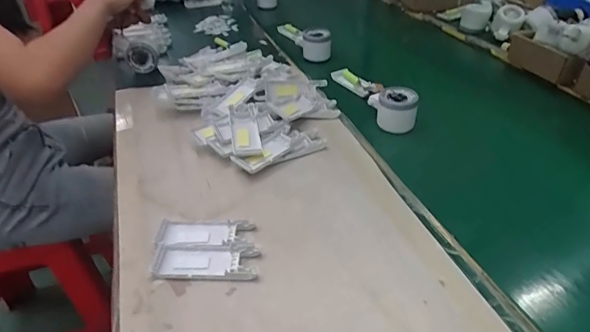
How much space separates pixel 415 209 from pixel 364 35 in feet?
3.09

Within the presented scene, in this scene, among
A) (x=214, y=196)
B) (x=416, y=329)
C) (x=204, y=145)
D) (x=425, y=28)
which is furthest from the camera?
(x=425, y=28)

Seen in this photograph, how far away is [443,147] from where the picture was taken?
2.776 ft

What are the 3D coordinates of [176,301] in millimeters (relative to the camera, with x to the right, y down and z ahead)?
(-112, 128, 391)

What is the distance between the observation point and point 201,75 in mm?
694

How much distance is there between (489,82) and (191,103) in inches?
23.25

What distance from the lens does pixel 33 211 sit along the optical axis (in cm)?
78.2

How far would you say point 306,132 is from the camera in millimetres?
601

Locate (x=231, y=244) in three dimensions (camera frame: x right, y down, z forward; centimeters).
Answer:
(-6.6, 8.2, 43.4)

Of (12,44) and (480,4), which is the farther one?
(480,4)

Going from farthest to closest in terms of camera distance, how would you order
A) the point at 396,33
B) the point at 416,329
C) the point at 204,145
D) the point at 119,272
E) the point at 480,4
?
1. the point at 396,33
2. the point at 480,4
3. the point at 204,145
4. the point at 119,272
5. the point at 416,329

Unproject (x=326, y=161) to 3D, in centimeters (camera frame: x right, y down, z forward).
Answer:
(4.3, -0.5, 56.4)

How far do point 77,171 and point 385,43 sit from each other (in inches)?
34.55

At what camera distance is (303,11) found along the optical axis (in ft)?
4.19

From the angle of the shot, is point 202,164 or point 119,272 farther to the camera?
point 202,164

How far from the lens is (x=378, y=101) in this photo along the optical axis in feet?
2.10

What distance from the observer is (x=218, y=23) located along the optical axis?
1.03m

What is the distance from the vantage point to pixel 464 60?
910 millimetres

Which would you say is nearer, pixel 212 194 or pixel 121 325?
pixel 121 325

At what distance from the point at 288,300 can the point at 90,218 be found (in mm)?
596

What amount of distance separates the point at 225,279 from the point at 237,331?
0.189ft

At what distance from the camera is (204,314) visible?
14.82 inches

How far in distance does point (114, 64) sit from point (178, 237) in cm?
55.8
